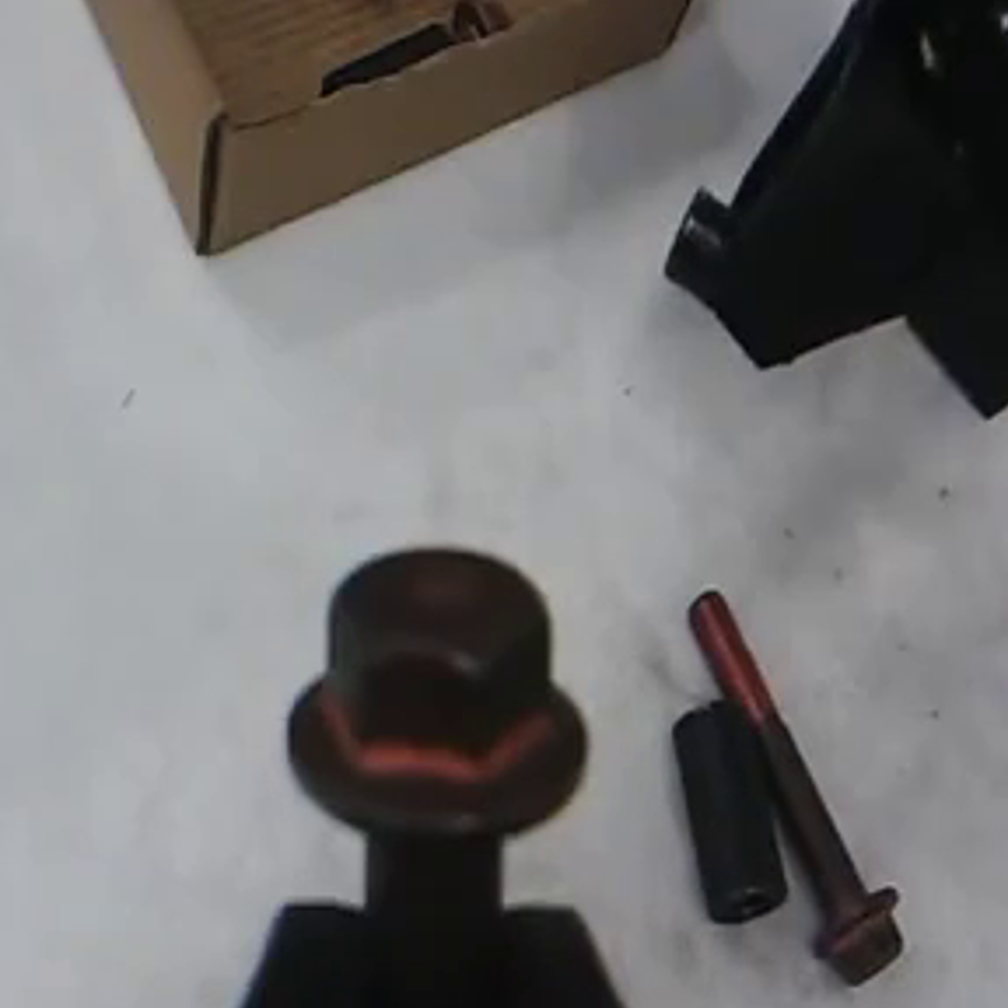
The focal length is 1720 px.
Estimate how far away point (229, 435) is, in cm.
38.3
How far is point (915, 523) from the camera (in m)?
0.403
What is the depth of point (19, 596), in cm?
35.8
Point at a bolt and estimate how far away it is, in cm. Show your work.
Position in the image: (862, 936)
Endpoints: (751, 651), (877, 974)
Size in pixels = √((877 − 751)² + (974 − 651)²) = 347 px
Real size ≈ 6.8 cm
Distance from the camera = focal length × real size ÷ size in pixels = 1720 × 6.8 ÷ 347 = 33.7 cm
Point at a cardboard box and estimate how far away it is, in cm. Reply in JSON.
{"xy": [239, 33], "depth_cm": 40.2}
